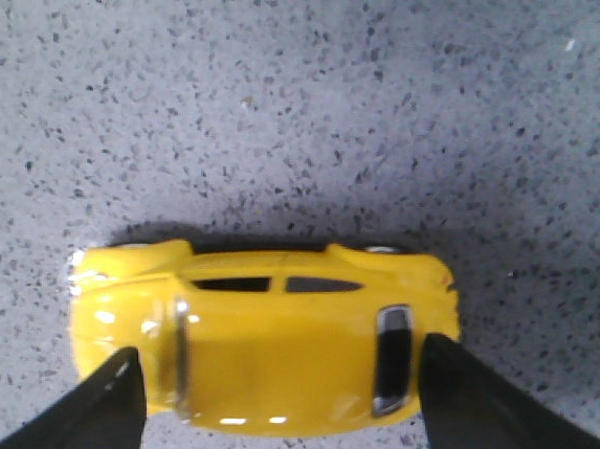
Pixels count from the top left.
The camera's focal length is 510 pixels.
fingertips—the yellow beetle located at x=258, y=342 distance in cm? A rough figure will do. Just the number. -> 1
